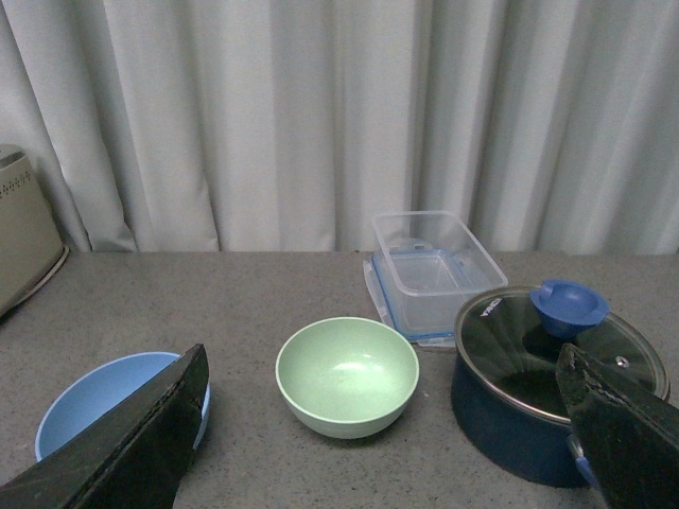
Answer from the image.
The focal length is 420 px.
**Question:** Between the green bowl at (347, 373) and the curtain at (266, 118), what's closest to the camera?
**Answer:** the green bowl

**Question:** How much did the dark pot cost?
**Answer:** Can't tell from the photo.

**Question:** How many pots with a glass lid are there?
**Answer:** There is one pot with a glass lid.

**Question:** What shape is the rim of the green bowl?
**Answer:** Round.

**Question:** Now determine: the surface at (154, 291) or the surface at (52, 462), which is farther from the camera?
**Answer:** the surface at (154, 291)

